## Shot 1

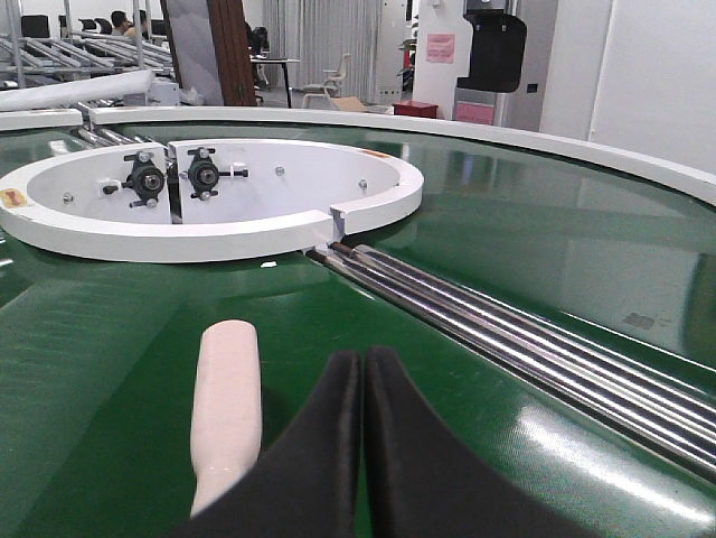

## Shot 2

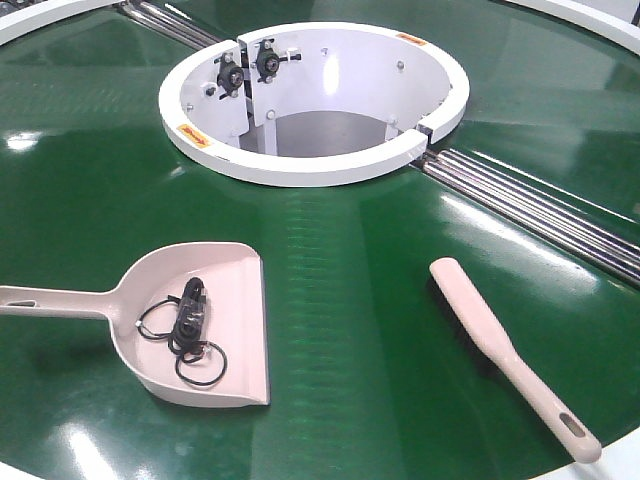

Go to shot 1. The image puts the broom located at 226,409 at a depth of thirty centimetres.
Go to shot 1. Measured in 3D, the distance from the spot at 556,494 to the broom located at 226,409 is twenty centimetres.
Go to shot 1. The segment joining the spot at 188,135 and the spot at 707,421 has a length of one hundred thirty centimetres.
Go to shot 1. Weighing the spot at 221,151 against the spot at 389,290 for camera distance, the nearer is the spot at 389,290.
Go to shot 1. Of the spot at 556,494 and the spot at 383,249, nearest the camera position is the spot at 556,494.
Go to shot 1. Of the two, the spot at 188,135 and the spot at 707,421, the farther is the spot at 188,135.
